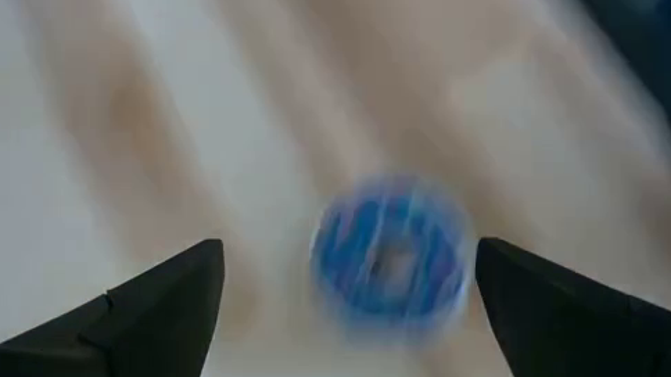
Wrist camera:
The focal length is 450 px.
1. Please tell me the depth of the blue-iced donut at 390,259 as seen from the camera. I need it in inches. Reply in plain English.
4.6 inches.
2. Find the difference in distance from the camera, the surface at 332,182 versus the surface at 72,337. I need it in inches. Reply in plain English.
The surface at 332,182 is 3.0 inches farther back.
3. How far is the surface at 487,204 from where the picture was taken (inches)? Reply in plain English.
Roughly 5.2 inches from the viewpoint.
4. Find the distance between the surface at 190,100 and the camera. I need it in inches. Reply in plain English.
I'd say 5.6 inches.
5. What is the distance between the camera and the surface at 316,359 (inches)? Reply in plain English.
The camera is 5.1 inches from the surface at 316,359.
6. What is the distance between the camera and the surface at 279,186 (inches)? Reply in plain English.
5.4 inches or so.
7. Work out how far the surface at 635,125 is from the camera's viewpoint. I need it in inches. Reply in plain English.
About 5.1 inches.
